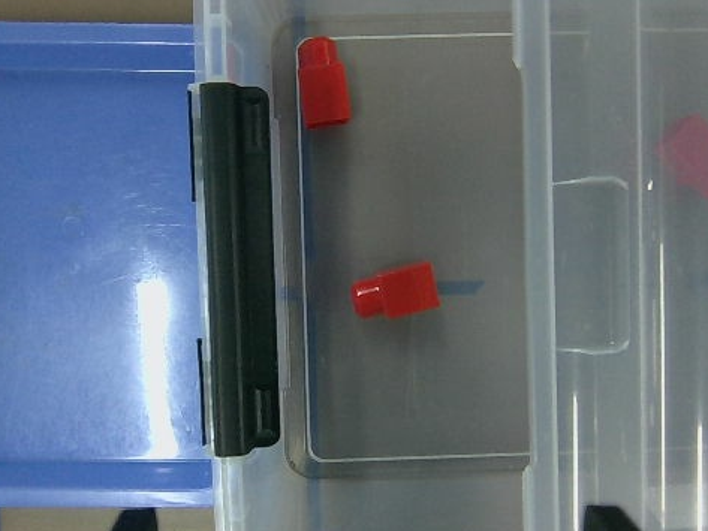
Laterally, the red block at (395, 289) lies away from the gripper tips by 4 centimetres to the right.
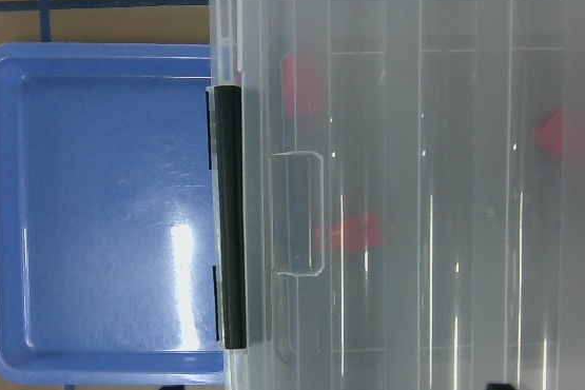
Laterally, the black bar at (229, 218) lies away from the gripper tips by 6 centimetres to the left.
